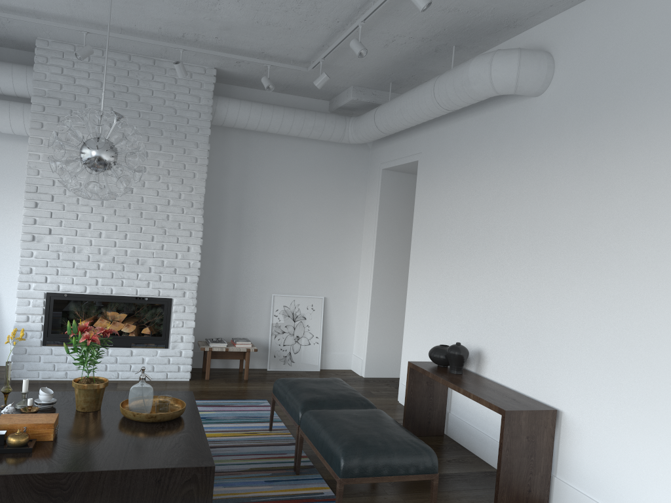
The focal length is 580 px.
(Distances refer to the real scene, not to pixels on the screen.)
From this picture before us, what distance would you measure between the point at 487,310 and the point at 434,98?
1.74 m

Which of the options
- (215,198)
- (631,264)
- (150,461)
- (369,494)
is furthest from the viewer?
(215,198)

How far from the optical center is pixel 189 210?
19.4ft

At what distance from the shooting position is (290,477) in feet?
12.3

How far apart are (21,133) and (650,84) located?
5.33 meters

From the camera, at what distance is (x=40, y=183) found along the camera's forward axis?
17.9ft

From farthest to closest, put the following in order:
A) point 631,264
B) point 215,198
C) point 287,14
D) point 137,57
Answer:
point 215,198
point 137,57
point 287,14
point 631,264

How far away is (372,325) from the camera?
22.3ft

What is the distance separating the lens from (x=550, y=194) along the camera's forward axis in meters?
3.90

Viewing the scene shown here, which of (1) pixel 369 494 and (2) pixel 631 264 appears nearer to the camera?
(2) pixel 631 264

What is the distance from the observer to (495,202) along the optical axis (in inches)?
178

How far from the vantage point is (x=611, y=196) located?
133 inches

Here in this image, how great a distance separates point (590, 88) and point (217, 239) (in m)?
4.26

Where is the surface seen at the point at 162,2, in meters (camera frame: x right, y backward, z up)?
(-1.29, -4.35, 1.86)

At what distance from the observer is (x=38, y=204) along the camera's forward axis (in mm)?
5473

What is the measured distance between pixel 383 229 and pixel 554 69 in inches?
124

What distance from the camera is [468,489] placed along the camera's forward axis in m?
3.81

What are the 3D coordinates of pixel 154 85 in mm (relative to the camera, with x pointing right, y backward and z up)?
(-1792, -5749, 1643)

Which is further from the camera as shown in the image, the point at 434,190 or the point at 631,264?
the point at 434,190

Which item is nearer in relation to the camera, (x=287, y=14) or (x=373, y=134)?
(x=287, y=14)

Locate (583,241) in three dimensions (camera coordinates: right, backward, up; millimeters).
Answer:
(1528, -3580, 63)

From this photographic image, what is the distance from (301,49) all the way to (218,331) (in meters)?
3.26

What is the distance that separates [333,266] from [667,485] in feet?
15.0
